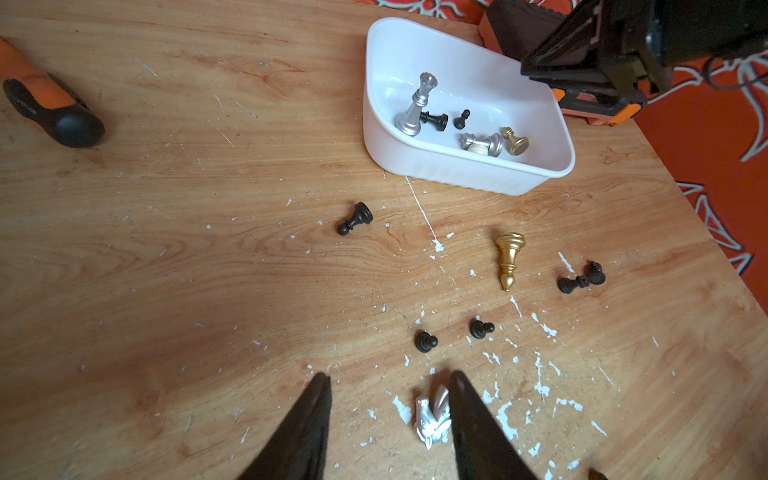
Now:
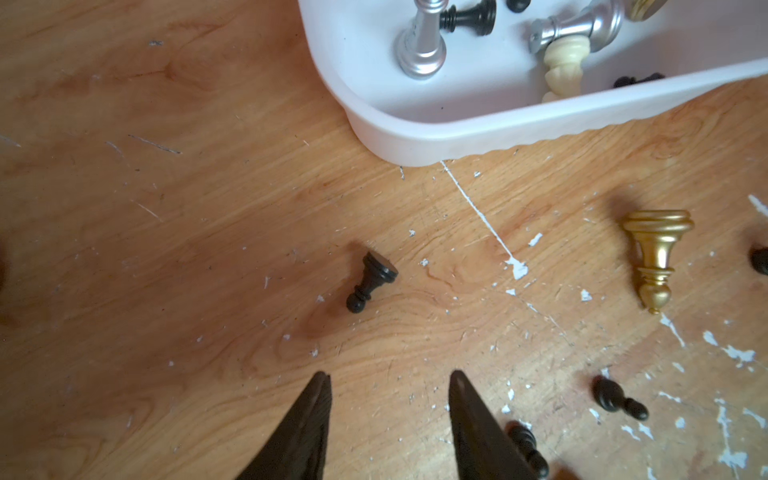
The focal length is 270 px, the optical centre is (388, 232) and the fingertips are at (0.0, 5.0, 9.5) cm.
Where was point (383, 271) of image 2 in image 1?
[367, 212]
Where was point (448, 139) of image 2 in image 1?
[419, 147]
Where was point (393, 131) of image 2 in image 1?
[394, 133]
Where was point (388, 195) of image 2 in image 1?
[374, 184]
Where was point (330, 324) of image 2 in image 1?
[322, 238]
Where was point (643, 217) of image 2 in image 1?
[503, 234]
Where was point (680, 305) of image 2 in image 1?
[521, 294]
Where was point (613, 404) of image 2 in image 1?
[480, 334]
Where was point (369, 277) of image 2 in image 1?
[357, 214]
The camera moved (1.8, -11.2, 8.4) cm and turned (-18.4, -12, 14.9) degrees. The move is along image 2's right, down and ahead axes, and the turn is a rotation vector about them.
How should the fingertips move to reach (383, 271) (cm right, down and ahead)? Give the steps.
In image 1: (367, 212)
Lens distortion: small
With the camera's turn undone = (367, 212) rotated by (18.4, 12, -14.9) degrees = (407, 119)
Disparity in y = 119 - 271 = -152 px
Pixels from centre = 119 - 232 = -113 px
Depth = (focal length * move down - pixels from centre * move ahead) / disparity = (270 * (-11.2) - (-113) * 8.4) / (-152) = (-3024 - (-949.2)) / (-152) = -2074.8 / (-152) = 13.7 cm
Right of the camera = (x - centre x) * depth / focal length = (383 - 388) * 13.7 / 270 = -0.3 cm
Down from the camera = (y - centre y) * depth / focal length = (271 - 232) * 13.7 / 270 = 2.0 cm
Offset = (right, down, depth) - fingertips = (-0.3, 2.0, 13.7) - (0.0, 5.0, 9.5) = (-0.3, -3.0, 4.2) cm
Between the fingers? no
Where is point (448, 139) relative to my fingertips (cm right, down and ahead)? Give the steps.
In image 1: (419, 147)
Lens distortion: small
With the camera's turn undone = (419, 147) rotated by (18.4, 12, -14.9) degrees = (448, 16)
Disparity in y = 16 - 139 = -123 px
Pixels from centre = 16 - 232 = -216 px
Depth = (focal length * move down - pixels from centre * move ahead) / disparity = (270 * (-11.2) - (-216) * 8.4) / (-123) = (-3024 - (-1814.4)) / (-123) = -1209.6 / (-123) = 9.8 cm
Right of the camera: about 2.2 cm
Down from the camera: about -3.2 cm
Offset = (right, down, depth) - fingertips = (2.2, -3.2, 9.8) - (0.0, 5.0, 9.5) = (2.2, -8.2, 0.3) cm
Between the fingers? no
